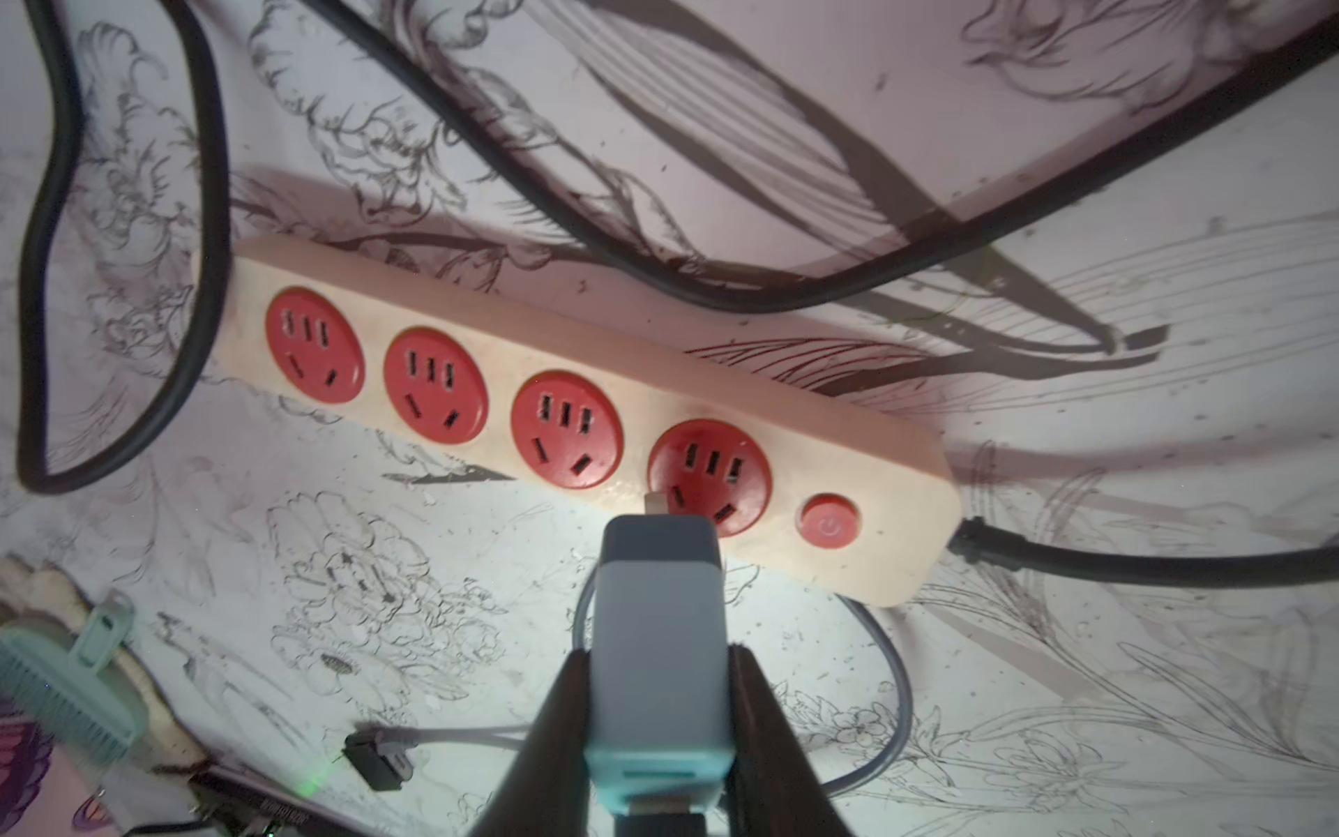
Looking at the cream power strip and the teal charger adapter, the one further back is the cream power strip.
